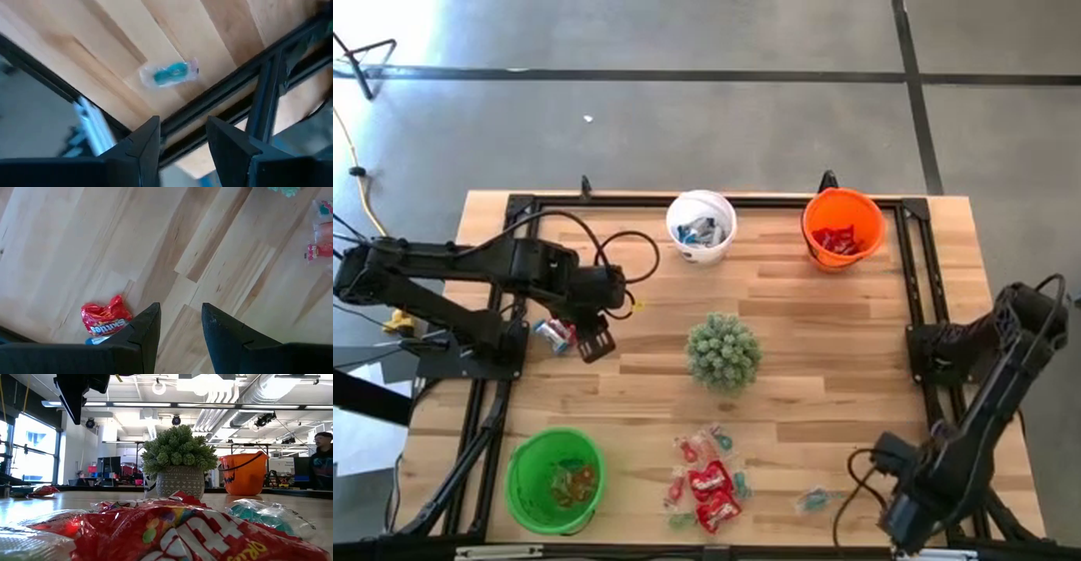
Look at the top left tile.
### In 3D, how far are the fingertips from the blue sweet @ [169, 74]? Give it in centimetres. Just the number.
12

